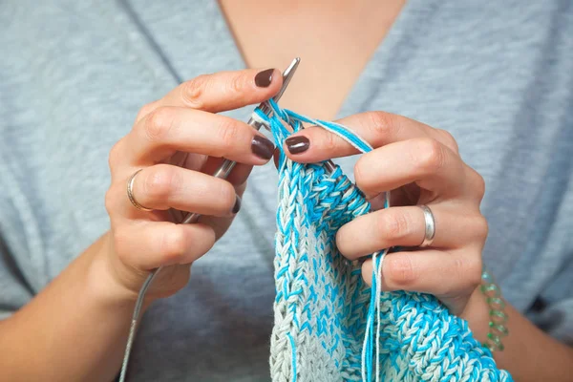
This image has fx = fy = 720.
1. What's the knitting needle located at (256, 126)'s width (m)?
0.005 m.
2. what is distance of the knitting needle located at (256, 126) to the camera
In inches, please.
11.5 in.
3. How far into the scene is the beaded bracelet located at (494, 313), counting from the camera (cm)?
33.7 cm.
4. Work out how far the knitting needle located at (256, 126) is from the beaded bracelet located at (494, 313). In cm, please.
14.5 cm.
